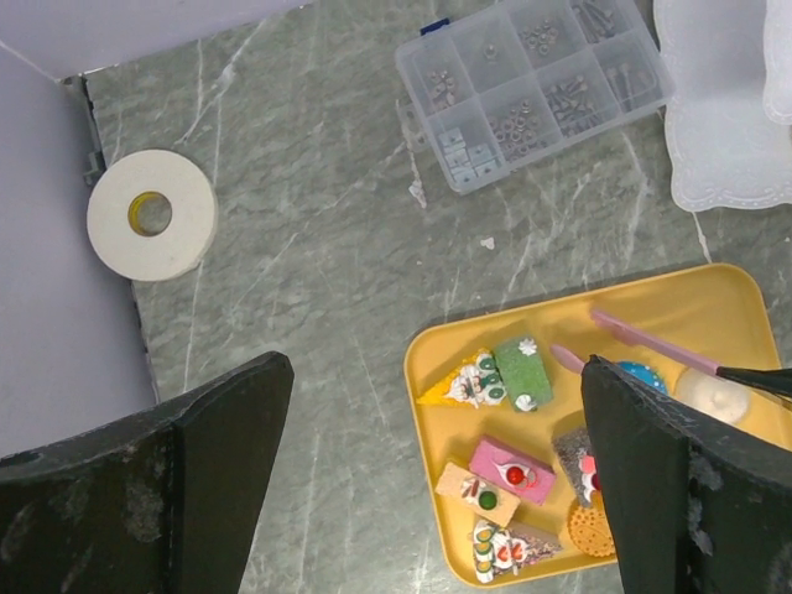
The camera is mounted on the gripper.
1. Given that the yellow tray located at x=698, y=306 won't move, must the tape roll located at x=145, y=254 go left or right to reach it?
A: left B: right
B
2. The tape roll doesn't move. Which direction in the frame, up or down, does the white round pastry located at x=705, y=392 have to travel to reach it?
A: up B: down
A
3. If the white round pastry stays put, which way does the tape roll go to reach it, right or left?
A: left B: right
B
4. Is the width of the tape roll under 0.08m?
A: Yes B: No
B
